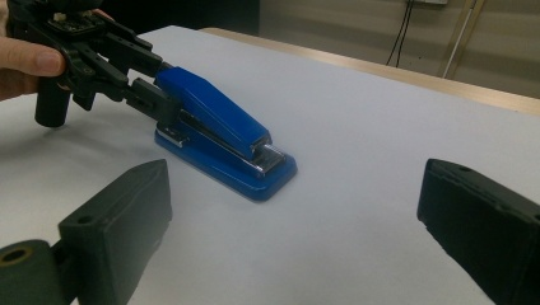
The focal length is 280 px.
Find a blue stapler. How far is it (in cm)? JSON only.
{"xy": [217, 136], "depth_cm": 21.7}
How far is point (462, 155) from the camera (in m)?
0.232
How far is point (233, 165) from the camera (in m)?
0.208
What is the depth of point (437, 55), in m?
1.250
